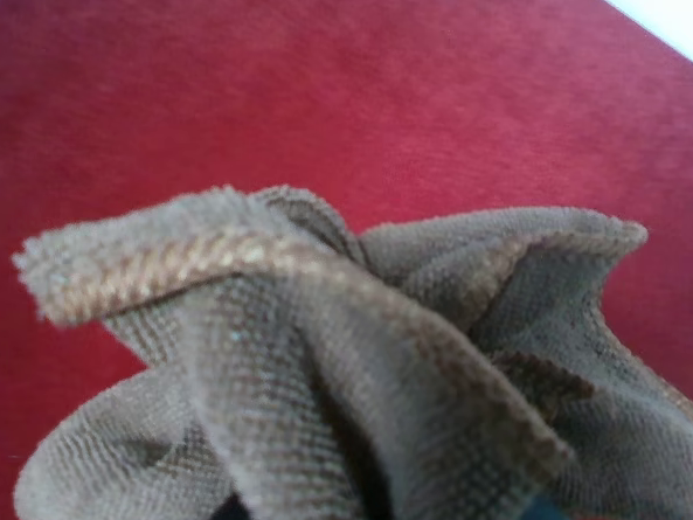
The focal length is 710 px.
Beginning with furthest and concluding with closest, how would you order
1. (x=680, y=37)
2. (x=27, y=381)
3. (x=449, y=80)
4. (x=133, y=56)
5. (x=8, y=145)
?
(x=680, y=37) > (x=449, y=80) > (x=133, y=56) > (x=8, y=145) > (x=27, y=381)

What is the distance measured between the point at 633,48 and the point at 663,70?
2.5cm

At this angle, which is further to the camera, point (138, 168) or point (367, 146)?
point (367, 146)

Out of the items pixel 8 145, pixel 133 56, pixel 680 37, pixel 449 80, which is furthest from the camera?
pixel 680 37

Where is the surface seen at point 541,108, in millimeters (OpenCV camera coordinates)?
(125, -98, 459)

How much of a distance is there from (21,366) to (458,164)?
261 mm

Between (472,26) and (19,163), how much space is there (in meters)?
0.293

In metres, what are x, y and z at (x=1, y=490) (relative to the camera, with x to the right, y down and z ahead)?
(-0.147, 0.098, 0.306)

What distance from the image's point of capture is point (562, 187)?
438 millimetres

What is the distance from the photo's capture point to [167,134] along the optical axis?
39.1 cm

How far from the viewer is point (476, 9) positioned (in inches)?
18.93

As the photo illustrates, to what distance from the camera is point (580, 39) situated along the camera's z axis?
0.492m

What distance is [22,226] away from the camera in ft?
1.155

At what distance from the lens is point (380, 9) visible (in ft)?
1.516

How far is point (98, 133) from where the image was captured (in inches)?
15.03

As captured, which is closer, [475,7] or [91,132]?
[91,132]

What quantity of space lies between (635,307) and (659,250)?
0.147 ft

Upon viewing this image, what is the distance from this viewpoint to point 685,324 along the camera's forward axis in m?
0.418

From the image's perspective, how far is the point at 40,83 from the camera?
38.6 cm

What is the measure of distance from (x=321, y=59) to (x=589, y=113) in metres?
0.178

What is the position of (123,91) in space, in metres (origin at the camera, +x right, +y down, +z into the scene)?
(-0.124, -0.093, 0.395)

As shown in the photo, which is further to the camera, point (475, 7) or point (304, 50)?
point (475, 7)
